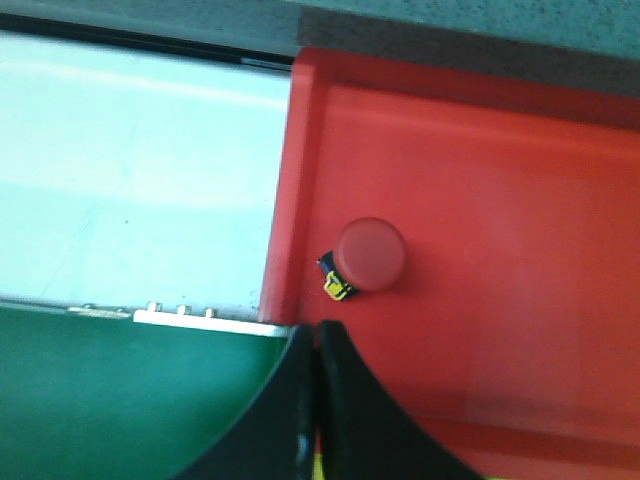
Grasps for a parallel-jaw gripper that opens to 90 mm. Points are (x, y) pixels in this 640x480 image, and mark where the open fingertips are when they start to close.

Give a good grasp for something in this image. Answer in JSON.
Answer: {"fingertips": [[327, 220], [397, 301]]}

